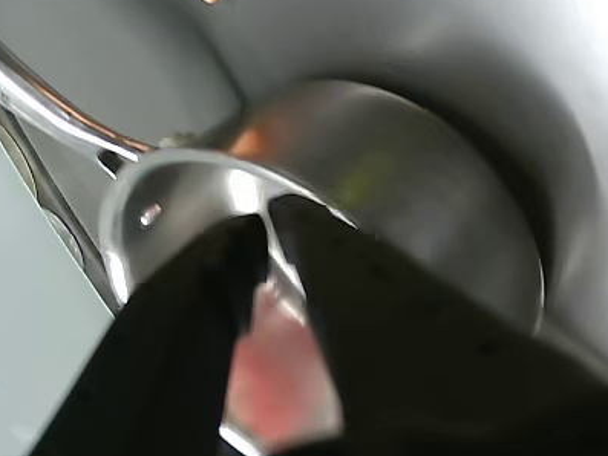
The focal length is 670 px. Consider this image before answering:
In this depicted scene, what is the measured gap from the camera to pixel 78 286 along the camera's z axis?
0.58m

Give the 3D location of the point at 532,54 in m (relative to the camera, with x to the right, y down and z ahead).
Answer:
(0.091, -0.072, 0.245)

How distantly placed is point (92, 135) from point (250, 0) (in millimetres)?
101

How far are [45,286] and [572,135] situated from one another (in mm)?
471

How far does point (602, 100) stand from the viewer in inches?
9.36

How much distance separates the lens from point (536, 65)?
0.25 meters

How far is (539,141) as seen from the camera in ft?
0.88

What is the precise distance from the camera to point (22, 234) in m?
0.56

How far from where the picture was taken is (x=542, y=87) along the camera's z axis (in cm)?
25.1

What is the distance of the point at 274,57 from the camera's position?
324 mm

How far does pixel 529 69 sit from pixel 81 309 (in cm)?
46.2

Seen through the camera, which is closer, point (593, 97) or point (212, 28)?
point (593, 97)

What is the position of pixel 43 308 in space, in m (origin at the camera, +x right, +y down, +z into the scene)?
(-0.235, 0.069, 0.556)

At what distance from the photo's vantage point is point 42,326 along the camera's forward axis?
1.805 feet

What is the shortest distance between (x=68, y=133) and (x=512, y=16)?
20.3cm

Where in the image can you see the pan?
(449, 208)
